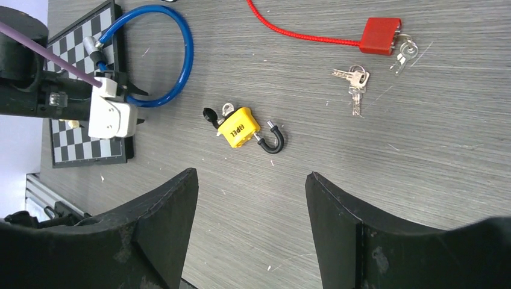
Along the line the hand is pointing, how far ahead of the fingertips does the key @ (408, 50) lie?
15.8 centimeters
how far forward must the claw go to be level with the red lock @ (382, 29)
16.9 centimeters
So is the red lock @ (382, 29) left of the fingers, or right of them?
Right
sideways move needed to align with the key @ (408, 50)?
Right 15.6 centimeters
